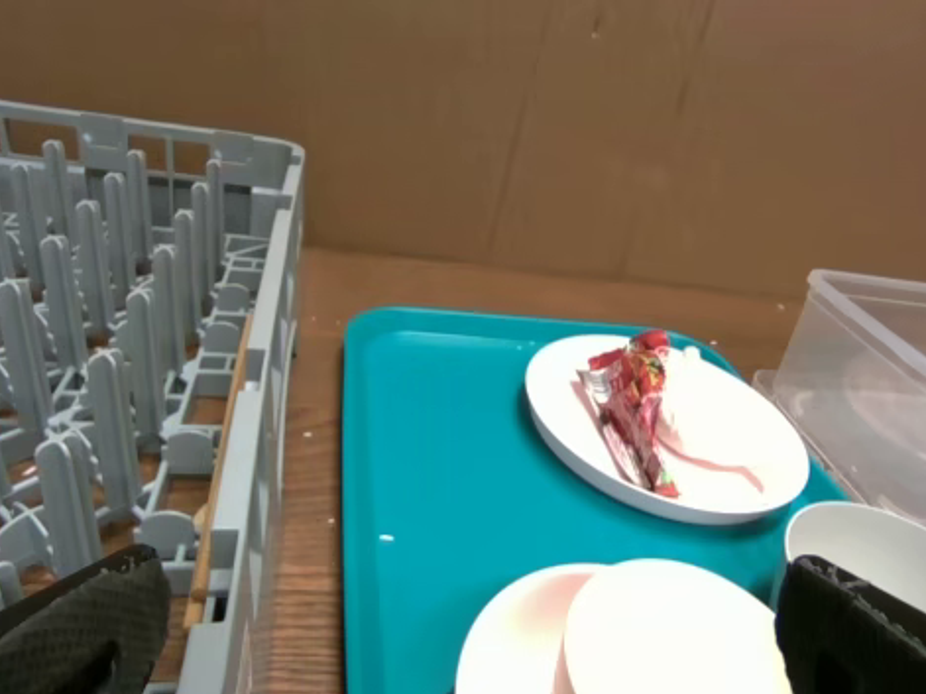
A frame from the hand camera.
1. sideways move needed to align with the plate near column 720, row 500, in cm?
14.4 centimeters right
2. What's the forward offset of the plate near column 720, row 500 from the fingertips along the tool axis, in cm?
22.9 centimeters
